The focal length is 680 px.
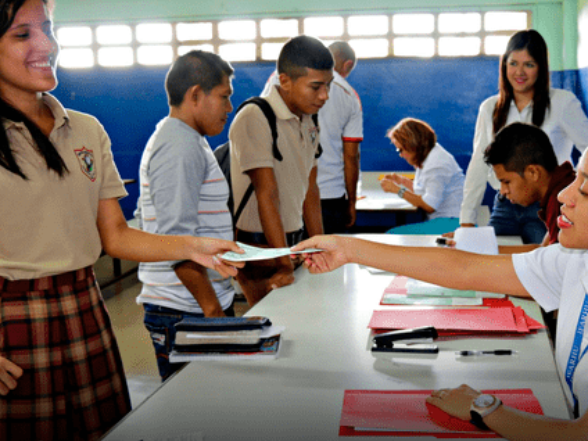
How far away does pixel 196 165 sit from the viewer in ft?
6.37

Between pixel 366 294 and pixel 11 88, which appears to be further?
pixel 366 294

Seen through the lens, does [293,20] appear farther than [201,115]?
Yes

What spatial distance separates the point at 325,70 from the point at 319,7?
15.1 ft

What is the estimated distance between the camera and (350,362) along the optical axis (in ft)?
4.90

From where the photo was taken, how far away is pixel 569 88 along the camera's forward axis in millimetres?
6111

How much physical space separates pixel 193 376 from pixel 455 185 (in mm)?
3361

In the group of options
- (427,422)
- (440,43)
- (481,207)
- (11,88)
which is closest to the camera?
(427,422)

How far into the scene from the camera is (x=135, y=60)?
7.50 m

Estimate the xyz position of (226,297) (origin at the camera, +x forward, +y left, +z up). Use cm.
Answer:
(208, 20, -23)

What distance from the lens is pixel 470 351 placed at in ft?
4.96

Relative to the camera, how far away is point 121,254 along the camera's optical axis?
165 cm

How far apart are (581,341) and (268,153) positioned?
1.30m

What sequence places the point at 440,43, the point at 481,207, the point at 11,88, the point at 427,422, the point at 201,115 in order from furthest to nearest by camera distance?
1. the point at 440,43
2. the point at 481,207
3. the point at 201,115
4. the point at 11,88
5. the point at 427,422

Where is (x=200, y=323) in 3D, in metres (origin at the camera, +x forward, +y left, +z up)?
(1.59, 0.21, -0.24)

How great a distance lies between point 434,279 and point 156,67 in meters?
6.22

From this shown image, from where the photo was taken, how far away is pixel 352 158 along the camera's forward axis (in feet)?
12.9

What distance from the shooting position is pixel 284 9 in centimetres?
685

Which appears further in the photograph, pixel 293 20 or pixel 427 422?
pixel 293 20

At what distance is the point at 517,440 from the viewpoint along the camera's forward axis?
1.09m

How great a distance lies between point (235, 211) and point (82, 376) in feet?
3.57

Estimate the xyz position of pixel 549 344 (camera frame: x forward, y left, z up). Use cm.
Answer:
(157, -60, -29)

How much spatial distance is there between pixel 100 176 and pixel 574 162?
17.2ft
